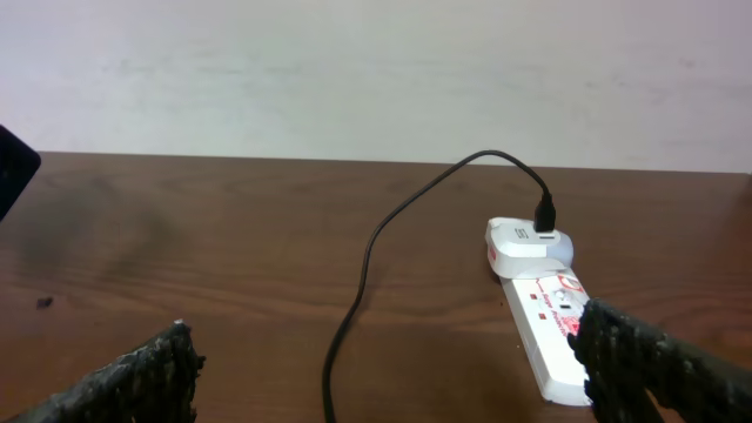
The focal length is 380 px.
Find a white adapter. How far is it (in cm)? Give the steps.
Location: (531, 256)
Opposite edges: (515, 321), (585, 294)
Size in the image = sqrt((585 - 515)^2 + (321 - 294)^2) = 75 px
Real size ≈ 6.4 cm
Depth = focal length * real size / size in the image = 380 * 6.4 / 75 = 32.4 cm
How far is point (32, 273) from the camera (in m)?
0.380
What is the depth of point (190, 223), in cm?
45.8
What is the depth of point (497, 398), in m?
0.261
